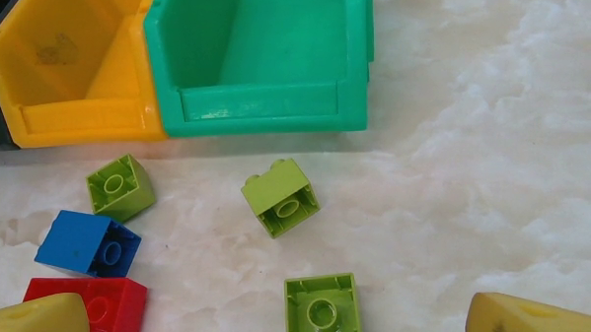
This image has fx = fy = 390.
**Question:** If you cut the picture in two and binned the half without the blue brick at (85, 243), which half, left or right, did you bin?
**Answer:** Right.

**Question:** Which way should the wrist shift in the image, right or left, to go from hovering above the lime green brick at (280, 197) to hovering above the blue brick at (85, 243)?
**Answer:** Left.

